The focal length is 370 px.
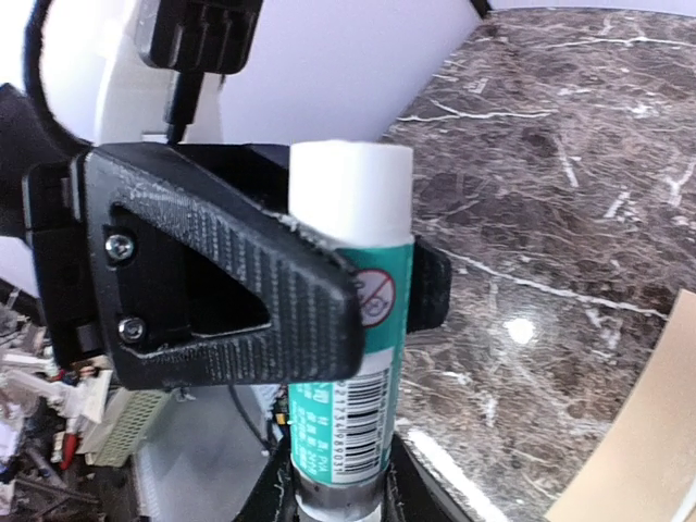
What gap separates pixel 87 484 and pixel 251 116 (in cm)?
383.8

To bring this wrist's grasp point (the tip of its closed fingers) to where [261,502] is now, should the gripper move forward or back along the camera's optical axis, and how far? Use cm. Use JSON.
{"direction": "back", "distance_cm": 3.2}

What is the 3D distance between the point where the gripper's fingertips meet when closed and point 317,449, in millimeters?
28

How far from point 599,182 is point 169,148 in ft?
1.31

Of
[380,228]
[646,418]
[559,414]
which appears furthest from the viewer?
[559,414]

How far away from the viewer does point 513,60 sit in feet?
1.64

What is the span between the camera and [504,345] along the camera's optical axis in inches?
12.56

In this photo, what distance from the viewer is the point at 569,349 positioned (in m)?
0.28

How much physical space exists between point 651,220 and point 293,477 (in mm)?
372

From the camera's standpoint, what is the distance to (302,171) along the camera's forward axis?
6.2cm

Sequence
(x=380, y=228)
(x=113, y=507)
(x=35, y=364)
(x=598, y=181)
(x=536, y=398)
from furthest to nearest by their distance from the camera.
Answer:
(x=113, y=507) → (x=35, y=364) → (x=598, y=181) → (x=536, y=398) → (x=380, y=228)

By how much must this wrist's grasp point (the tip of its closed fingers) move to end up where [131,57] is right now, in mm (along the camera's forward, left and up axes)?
(1, 67, 118)

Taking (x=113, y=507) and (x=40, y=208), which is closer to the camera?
(x=40, y=208)

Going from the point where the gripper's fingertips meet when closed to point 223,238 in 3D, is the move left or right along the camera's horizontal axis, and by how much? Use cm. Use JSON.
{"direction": "left", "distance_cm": 2.0}

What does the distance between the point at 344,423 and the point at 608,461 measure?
0.902ft

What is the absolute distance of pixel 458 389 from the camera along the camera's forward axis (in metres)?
0.33

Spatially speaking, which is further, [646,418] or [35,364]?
[35,364]

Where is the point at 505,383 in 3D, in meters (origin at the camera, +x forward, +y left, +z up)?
(0.300, -0.150, -0.109)

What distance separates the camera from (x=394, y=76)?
0.62m

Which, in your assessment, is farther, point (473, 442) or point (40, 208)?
point (473, 442)

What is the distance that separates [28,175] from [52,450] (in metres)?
3.65

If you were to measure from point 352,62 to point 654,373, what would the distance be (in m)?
0.61

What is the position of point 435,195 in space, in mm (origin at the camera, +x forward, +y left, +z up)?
(476, -128, 88)

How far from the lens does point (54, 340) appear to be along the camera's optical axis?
8.8 cm

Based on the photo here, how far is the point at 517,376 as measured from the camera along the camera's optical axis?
29.6 cm

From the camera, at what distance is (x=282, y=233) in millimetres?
62

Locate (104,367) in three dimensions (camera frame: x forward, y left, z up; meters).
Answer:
(0.640, 0.476, -0.215)
